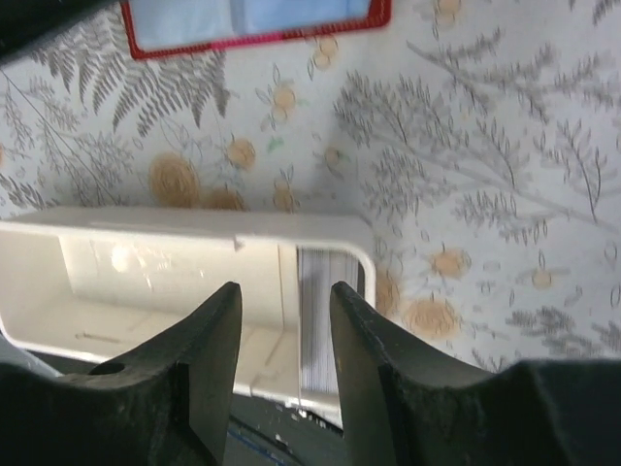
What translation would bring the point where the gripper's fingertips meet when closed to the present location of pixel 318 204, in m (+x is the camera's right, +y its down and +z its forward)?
(0.014, -0.037, 0.106)

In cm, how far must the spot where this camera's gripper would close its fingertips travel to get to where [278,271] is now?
12.6

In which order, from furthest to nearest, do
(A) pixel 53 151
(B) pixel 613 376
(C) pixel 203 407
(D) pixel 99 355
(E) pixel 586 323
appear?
(A) pixel 53 151 > (D) pixel 99 355 > (E) pixel 586 323 > (C) pixel 203 407 > (B) pixel 613 376

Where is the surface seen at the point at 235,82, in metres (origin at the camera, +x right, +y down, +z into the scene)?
(-0.044, -0.089, 0.245)

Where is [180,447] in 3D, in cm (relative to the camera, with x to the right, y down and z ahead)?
(-2.1, 3.5, 6.6)

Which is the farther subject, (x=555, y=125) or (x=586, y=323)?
(x=586, y=323)

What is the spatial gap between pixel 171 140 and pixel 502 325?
0.764ft

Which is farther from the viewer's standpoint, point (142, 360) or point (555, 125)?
point (555, 125)

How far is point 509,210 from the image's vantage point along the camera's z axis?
225 millimetres

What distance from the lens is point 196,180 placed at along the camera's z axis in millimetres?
275

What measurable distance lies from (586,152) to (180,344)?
0.209m

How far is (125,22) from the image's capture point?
24.8cm

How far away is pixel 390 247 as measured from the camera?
0.824ft

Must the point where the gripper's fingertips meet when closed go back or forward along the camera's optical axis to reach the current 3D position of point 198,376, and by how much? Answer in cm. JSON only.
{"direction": "back", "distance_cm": 7.1}

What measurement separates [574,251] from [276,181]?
167 mm

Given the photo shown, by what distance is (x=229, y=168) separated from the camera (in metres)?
0.265

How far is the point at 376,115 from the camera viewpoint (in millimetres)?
229

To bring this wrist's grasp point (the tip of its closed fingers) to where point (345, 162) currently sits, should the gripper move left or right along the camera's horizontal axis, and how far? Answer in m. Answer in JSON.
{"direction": "right", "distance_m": 0.029}

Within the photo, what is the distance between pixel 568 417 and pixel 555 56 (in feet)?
0.695

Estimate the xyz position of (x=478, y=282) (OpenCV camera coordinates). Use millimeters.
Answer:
(95, 28, 243)

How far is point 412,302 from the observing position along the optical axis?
259mm

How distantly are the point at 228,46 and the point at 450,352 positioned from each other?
22.5 centimetres

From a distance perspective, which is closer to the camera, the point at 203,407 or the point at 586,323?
the point at 203,407

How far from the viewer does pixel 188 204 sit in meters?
0.284

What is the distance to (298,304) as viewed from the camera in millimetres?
216

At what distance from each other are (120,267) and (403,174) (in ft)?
0.725

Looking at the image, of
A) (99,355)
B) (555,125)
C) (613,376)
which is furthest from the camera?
(99,355)
